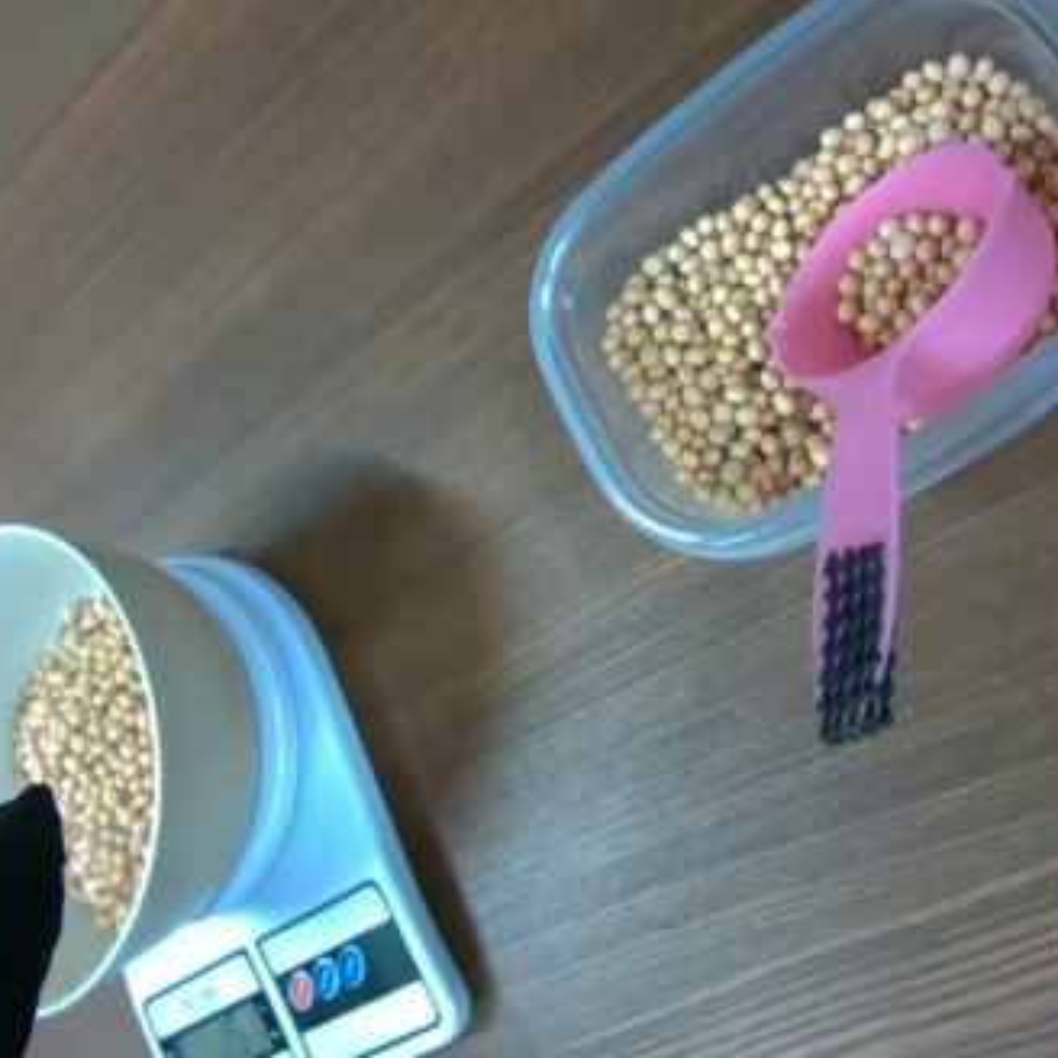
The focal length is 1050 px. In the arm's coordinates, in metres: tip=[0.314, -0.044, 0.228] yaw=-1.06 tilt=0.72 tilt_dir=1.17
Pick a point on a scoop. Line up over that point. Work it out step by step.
Scoop: at (891, 385)
Spot straight below the gripper: (861, 726)
Gap right in the picture ≈ -0.001 m
Gap up in the picture ≈ 0.073 m
Picture right, in the arm's axes = (cos(yaw), sin(yaw)) = (cos(-1.06), sin(-1.06)) = (0.489, -0.872)
Picture up, in the arm's axes = (-sin(yaw), cos(yaw)) = (0.872, 0.489)
Move = gap right × picture right + gap up × picture up = -0.001 × (0.489, -0.872) + 0.073 × (0.872, 0.489) = (0.063, 0.037) m
New position = tip + move = (0.314, -0.044) + (0.063, 0.037) = (0.377, -0.007) m
Distance to move = √(0.063² + 0.037²) = 0.073 m
Lined up already (within 0.02 m)? 0.073 ≥ 0.02, so no
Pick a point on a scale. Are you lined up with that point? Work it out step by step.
Scale: at (304, 972)
Spot straight below the gripper: (861, 726)
Gap right in the picture ≈ -0.235 m
Gap up in the picture ≈ -0.117 m
Picture right, in the arm's axes = (cos(yaw), sin(yaw)) = (cos(-1.06), sin(-1.06)) = (0.489, -0.872)
Picture up, in the arm's axes = (-sin(yaw), cos(yaw)) = (0.872, 0.489)
Move = gap right × picture right + gap up × picture up = -0.235 × (0.489, -0.872) + (-0.117) × (0.872, 0.489) = (-0.217, 0.148) m
New position = tip + move = (0.314, -0.044) + (-0.217, 0.148) = (0.097, 0.104) m
Distance to move = √((-0.217)² + 0.148²) = 0.263 m
Lined up (within 0.02 m)? 0.263 ≥ 0.02, so no
